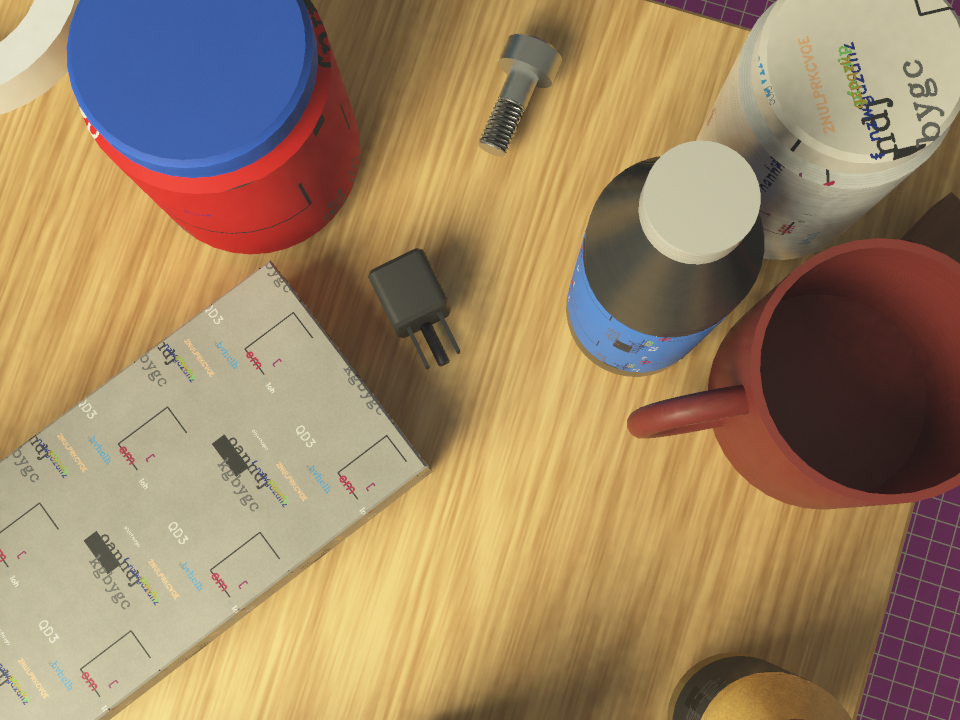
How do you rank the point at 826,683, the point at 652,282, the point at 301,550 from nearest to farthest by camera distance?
the point at 652,282 < the point at 301,550 < the point at 826,683

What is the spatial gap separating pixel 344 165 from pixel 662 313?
6.05 inches

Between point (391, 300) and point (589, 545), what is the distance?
0.12 meters

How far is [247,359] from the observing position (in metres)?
0.46

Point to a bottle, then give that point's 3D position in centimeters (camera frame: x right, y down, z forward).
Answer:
[665, 258], at (5.0, -2.8, 35.4)

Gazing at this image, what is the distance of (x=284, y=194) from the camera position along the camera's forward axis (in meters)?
0.44

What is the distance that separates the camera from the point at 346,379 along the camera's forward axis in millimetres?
462

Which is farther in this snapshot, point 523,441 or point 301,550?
point 523,441

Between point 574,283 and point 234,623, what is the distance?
18.0 centimetres

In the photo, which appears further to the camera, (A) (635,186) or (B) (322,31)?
(B) (322,31)

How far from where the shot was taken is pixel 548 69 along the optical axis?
497 millimetres

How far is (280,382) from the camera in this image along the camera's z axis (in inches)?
18.19

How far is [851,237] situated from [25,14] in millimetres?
339

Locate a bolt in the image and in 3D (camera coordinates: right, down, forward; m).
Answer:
(518, 87), at (0.015, -0.104, 0.497)

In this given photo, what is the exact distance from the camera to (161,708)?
0.48 meters

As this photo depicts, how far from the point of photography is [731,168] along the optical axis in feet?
1.11

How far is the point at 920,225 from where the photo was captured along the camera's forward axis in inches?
18.92

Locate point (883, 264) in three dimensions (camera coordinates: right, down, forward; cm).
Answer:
(13.6, -3.2, 44.0)

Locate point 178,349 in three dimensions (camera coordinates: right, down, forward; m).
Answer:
(-0.107, -0.004, 0.464)
